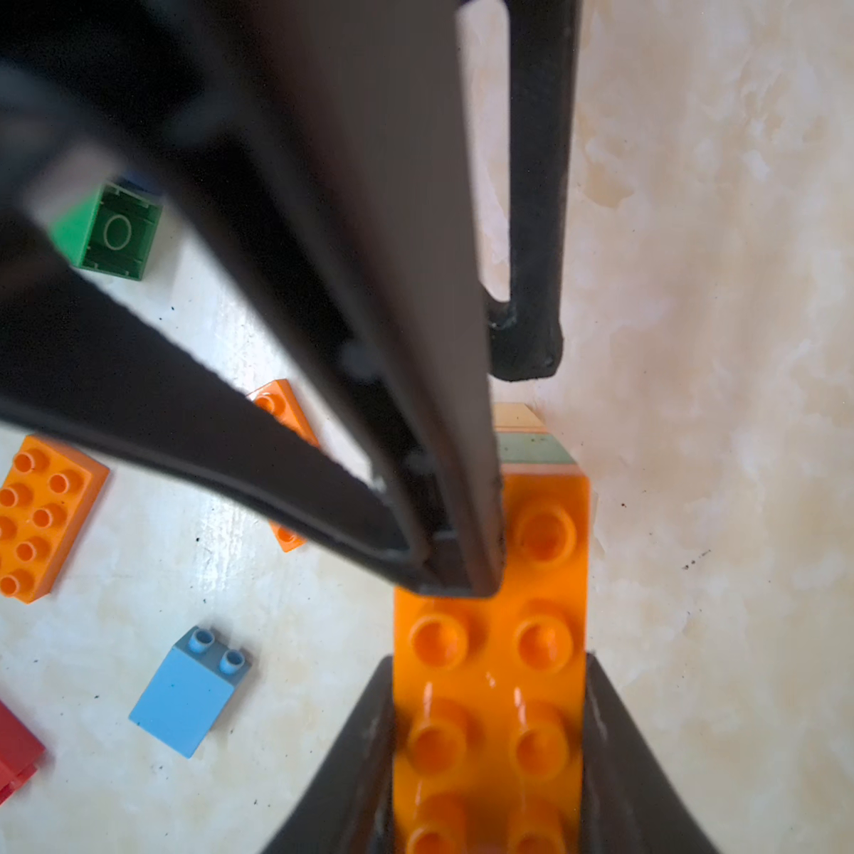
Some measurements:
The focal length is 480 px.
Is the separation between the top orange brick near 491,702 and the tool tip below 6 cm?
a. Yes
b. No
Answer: a. Yes
